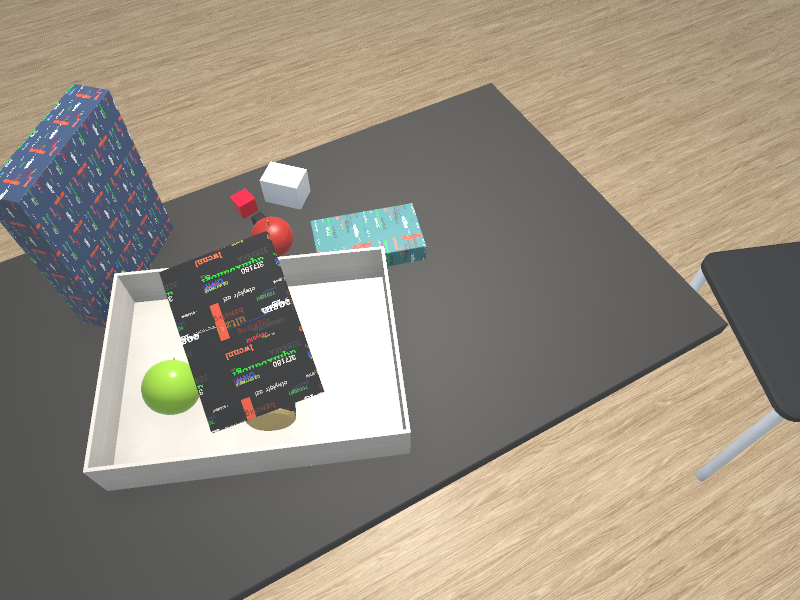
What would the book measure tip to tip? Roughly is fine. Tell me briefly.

Based on the photo, the length of the book is estimated at 22 cm.

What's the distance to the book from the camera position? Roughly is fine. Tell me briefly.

Seen from the camera, the book lies at a depth of 80 cm.

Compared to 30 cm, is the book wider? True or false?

False

